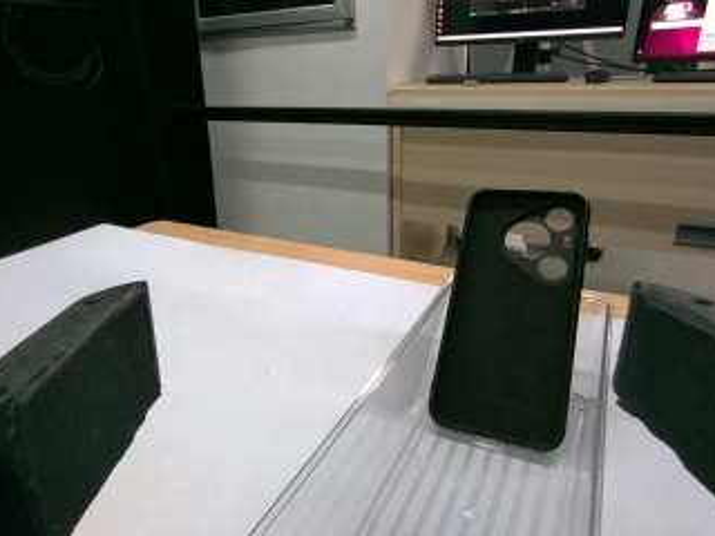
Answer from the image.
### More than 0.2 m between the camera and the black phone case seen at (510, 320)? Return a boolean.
true

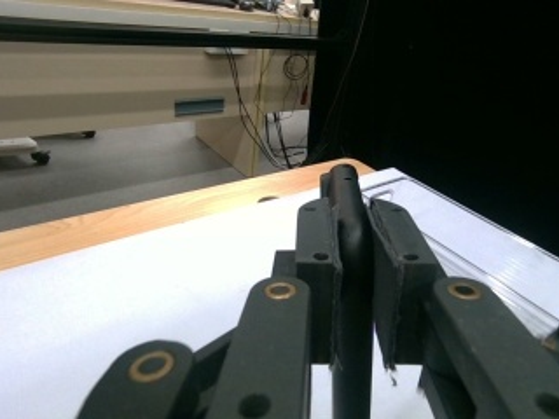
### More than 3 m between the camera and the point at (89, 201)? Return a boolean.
false

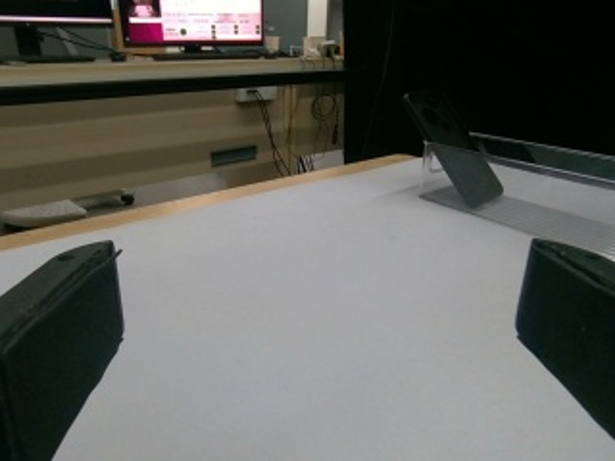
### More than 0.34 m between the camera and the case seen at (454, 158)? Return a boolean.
true

